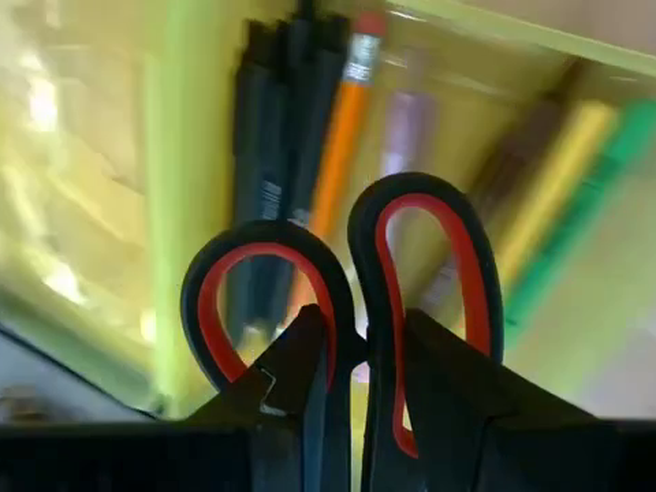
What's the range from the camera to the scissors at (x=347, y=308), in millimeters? 99 mm
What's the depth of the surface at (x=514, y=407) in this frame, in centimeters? 6.1 cm
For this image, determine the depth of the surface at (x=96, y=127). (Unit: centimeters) 18.7 cm
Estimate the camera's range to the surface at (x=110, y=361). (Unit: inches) 10.0 in
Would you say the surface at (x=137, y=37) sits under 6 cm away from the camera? no
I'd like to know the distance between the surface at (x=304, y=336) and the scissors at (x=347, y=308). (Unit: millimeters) 16 mm
